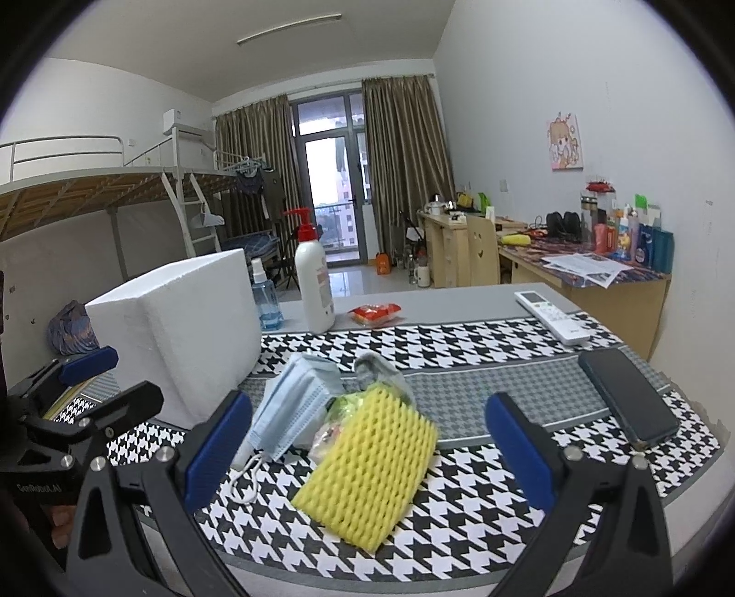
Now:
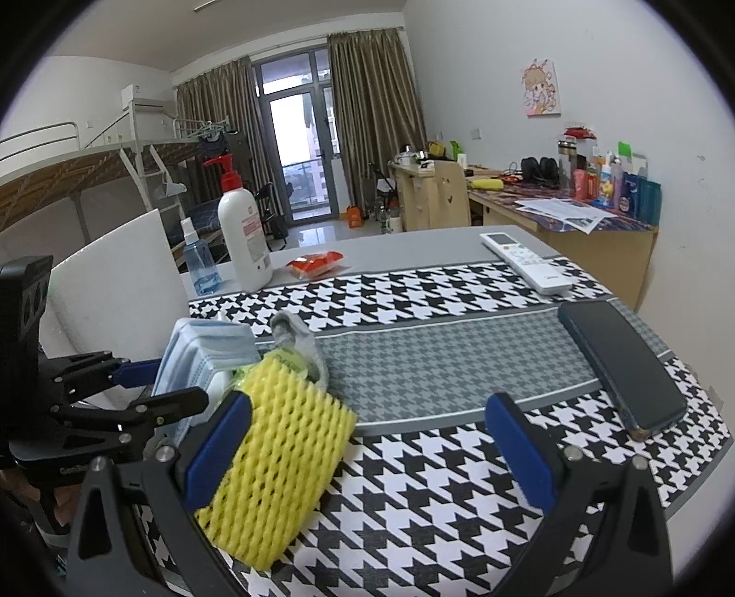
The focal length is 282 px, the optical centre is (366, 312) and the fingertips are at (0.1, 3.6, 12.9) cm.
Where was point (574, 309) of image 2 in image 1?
[591, 356]
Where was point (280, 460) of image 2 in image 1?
[392, 462]
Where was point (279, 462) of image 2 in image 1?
[391, 463]
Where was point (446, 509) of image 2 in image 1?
[505, 496]
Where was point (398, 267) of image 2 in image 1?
[448, 320]
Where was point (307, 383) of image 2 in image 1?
[407, 407]
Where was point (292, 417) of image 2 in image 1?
[399, 431]
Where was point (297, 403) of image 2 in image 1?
[402, 421]
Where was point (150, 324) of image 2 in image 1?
[232, 350]
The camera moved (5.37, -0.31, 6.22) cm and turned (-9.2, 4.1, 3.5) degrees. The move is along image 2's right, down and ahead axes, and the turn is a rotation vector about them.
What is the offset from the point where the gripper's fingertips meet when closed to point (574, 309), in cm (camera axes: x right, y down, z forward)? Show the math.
In image 1: (591, 356)
Lens distortion: too large to triangulate
Estimated depth: about 22.2 cm
Right of the camera: about 20.5 cm
Down from the camera: about -0.3 cm
From the fingertips = (right, down, depth) - fingertips = (20.5, -0.3, 22.2) - (0.1, 3.6, 12.9) = (20.4, -3.9, 9.3) cm
Between the fingers? no
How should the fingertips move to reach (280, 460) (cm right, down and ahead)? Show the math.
In image 1: (392, 462)
Lens distortion: too large to triangulate
Estimated depth: about 12.4 cm
Right of the camera: about -4.4 cm
Down from the camera: about 7.5 cm
From the fingertips = (right, down, depth) - fingertips = (-4.4, 7.5, 12.4) - (0.1, 3.6, 12.9) = (-4.5, 3.9, -0.5) cm
Between the fingers? no
